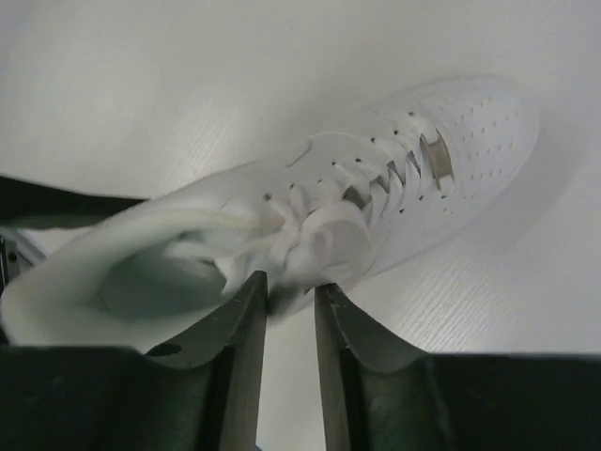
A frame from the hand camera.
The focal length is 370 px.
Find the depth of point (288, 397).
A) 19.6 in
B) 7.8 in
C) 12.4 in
C
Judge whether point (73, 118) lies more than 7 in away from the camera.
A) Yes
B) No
A
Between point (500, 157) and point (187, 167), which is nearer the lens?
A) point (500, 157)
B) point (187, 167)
A
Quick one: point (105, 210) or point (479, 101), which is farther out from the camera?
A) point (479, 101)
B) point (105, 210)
A
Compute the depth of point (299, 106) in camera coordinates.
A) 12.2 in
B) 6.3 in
A
